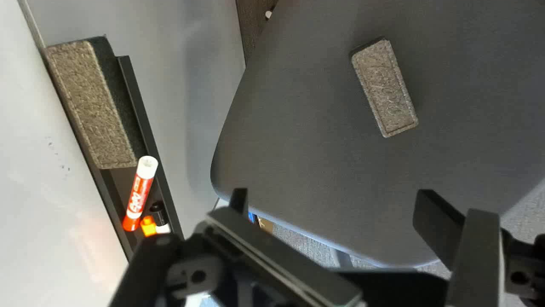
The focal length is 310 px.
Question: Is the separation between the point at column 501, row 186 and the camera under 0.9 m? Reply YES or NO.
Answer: YES.

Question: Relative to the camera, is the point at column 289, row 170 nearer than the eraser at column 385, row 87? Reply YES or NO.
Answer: NO.

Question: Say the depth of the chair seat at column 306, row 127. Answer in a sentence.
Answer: The chair seat at column 306, row 127 is at a depth of 0.483 m.

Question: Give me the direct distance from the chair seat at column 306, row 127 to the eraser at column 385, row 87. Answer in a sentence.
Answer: The eraser at column 385, row 87 lies at a distance from the chair seat at column 306, row 127 of about 0.126 m.

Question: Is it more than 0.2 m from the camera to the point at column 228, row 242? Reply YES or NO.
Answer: NO.

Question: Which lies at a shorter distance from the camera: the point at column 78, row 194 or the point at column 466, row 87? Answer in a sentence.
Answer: Between the point at column 78, row 194 and the point at column 466, row 87, the one that comes first in depth is the point at column 78, row 194.

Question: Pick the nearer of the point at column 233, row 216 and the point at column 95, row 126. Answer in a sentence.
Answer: Between the point at column 95, row 126 and the point at column 233, row 216, the nearer to the camera turns out to be the point at column 233, row 216.

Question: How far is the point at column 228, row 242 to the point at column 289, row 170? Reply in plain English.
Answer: Straight-line distance, the point at column 228, row 242 to the point at column 289, row 170: 0.415 m.

